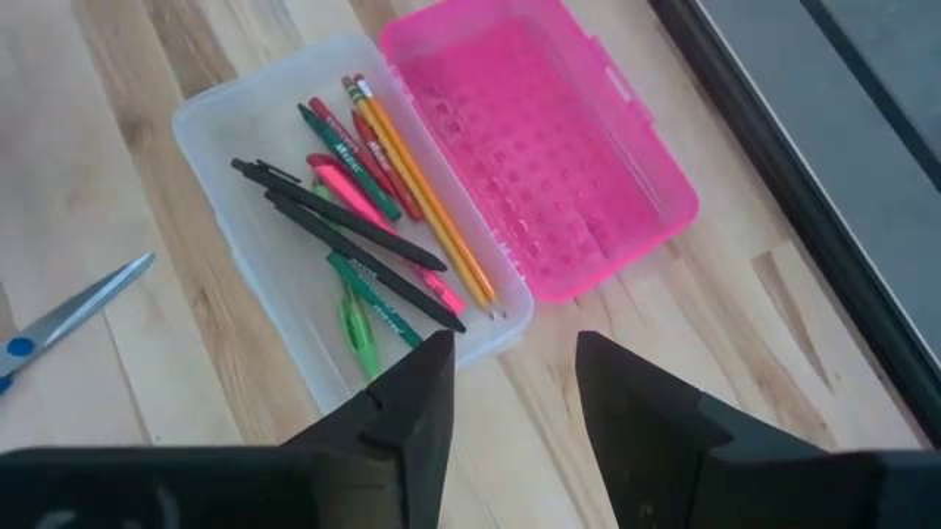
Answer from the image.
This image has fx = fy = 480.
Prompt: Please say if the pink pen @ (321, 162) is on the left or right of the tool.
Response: left

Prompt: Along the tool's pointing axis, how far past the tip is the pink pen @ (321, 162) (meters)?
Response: 0.21

